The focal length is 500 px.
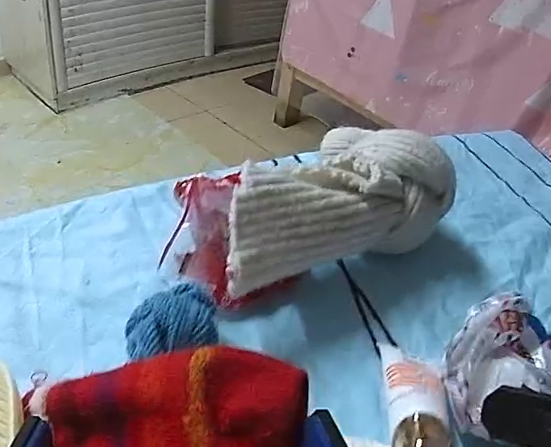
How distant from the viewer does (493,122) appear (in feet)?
4.350

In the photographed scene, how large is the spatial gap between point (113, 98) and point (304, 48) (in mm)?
838

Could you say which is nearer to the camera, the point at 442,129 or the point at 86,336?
the point at 86,336

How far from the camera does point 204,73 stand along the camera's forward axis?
2.266 m

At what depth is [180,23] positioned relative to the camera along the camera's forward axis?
6.671ft

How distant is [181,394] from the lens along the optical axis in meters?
0.109

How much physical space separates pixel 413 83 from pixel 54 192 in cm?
116.9

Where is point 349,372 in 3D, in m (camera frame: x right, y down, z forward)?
(0.030, 0.057, 0.189)

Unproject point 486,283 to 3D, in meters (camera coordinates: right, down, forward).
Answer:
(0.113, 0.027, 0.246)

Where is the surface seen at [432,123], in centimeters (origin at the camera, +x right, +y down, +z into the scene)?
(49.0, -31.6, 146.8)

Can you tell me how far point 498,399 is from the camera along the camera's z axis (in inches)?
5.60

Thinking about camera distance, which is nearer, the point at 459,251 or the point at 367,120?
the point at 459,251

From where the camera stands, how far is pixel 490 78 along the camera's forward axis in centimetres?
130.5

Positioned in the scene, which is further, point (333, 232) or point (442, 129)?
point (442, 129)

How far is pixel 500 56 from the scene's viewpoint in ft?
4.169

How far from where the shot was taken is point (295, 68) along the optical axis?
1762 mm

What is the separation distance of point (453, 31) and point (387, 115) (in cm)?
36.4

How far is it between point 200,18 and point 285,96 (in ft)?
1.973

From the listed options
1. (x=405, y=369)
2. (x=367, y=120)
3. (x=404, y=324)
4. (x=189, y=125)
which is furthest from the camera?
(x=189, y=125)

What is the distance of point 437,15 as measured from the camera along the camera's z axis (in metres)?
1.355

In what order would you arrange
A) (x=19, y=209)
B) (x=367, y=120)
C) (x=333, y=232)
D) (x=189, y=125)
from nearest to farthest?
1. (x=333, y=232)
2. (x=19, y=209)
3. (x=367, y=120)
4. (x=189, y=125)

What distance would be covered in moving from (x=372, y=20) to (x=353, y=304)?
4.837ft

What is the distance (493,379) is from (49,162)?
1668 millimetres
